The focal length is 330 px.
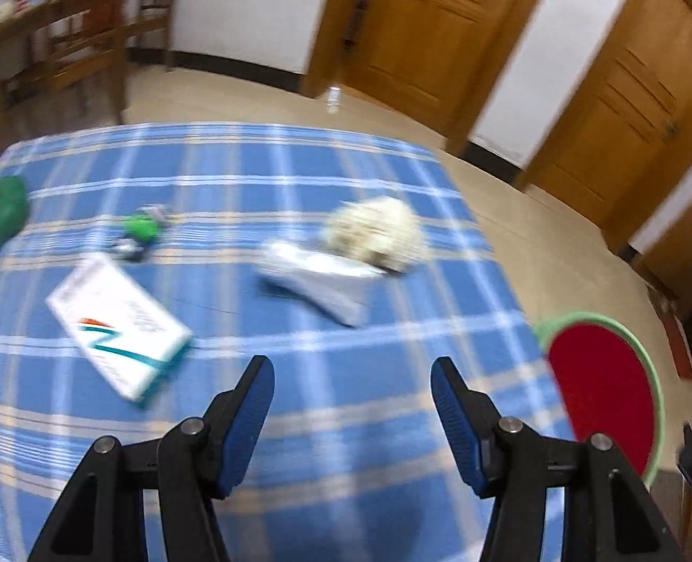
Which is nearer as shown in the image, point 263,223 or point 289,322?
point 289,322

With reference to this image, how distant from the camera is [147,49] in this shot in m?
1.510

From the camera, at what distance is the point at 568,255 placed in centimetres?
140.9

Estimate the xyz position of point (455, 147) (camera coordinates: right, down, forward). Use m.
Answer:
(0.599, -0.735, 1.613)

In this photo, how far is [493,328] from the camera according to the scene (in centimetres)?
22.6

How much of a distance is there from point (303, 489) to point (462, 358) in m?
0.131

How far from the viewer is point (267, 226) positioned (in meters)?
0.230

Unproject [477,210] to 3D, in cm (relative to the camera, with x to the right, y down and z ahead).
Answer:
(59.7, -32.1, 136.9)

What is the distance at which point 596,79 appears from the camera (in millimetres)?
1018

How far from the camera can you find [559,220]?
1608 millimetres

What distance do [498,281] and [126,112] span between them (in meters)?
1.811

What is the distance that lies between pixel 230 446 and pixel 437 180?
1.087ft

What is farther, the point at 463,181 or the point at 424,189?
the point at 463,181

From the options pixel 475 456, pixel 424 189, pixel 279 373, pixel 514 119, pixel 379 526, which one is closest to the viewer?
pixel 475 456

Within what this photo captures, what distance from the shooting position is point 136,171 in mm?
232

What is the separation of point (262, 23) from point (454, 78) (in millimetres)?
1134

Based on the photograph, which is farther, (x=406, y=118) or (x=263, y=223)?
(x=406, y=118)

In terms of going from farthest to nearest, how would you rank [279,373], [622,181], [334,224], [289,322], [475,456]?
1. [622,181]
2. [334,224]
3. [289,322]
4. [279,373]
5. [475,456]

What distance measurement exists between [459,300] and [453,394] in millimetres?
154

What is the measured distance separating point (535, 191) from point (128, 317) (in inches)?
83.68

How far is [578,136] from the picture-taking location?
143.3cm

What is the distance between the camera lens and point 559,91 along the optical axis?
115.5 centimetres

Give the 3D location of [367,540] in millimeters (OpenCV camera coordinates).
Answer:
(9, 130, 123)
